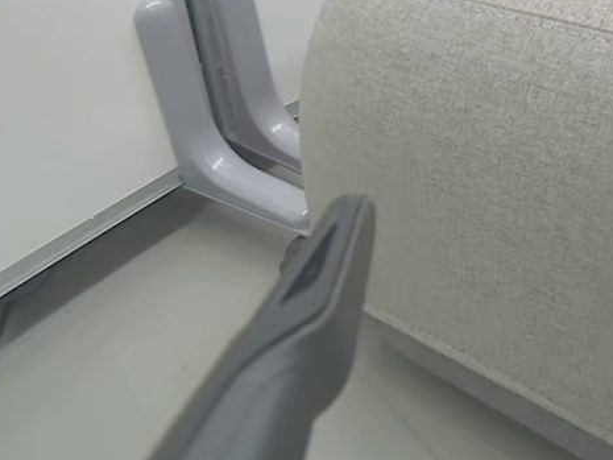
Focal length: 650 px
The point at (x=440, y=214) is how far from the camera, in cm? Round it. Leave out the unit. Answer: 34
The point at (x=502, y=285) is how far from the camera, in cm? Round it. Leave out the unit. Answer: 33
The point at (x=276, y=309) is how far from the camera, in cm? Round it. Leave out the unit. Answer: 9
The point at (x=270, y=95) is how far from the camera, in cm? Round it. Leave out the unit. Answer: 72
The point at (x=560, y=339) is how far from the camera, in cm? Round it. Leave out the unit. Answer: 32
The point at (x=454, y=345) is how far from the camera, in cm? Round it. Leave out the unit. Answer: 40
